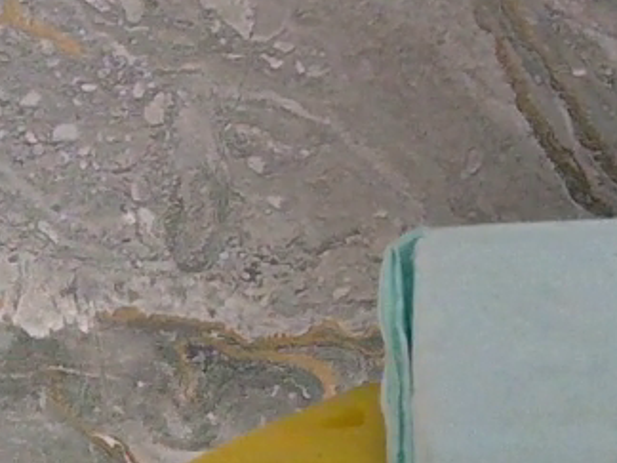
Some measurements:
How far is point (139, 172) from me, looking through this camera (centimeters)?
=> Roughly 12.8 cm from the viewpoint.
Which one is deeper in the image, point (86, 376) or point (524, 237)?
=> It's point (86, 376).
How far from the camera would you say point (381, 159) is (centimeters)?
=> About 12.1 cm.
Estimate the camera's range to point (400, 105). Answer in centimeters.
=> Around 11.8 cm.
